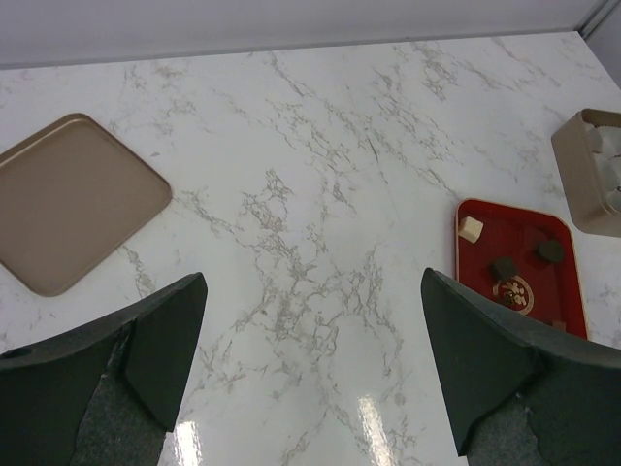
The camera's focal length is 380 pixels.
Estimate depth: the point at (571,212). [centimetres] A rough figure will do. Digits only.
55
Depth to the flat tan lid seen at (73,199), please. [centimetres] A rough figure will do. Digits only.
45
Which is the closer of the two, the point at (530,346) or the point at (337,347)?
point at (530,346)
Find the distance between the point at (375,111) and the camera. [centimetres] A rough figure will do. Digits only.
58
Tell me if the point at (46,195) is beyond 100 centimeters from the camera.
no
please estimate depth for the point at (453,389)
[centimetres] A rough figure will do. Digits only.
12
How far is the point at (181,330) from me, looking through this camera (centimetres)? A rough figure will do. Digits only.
12
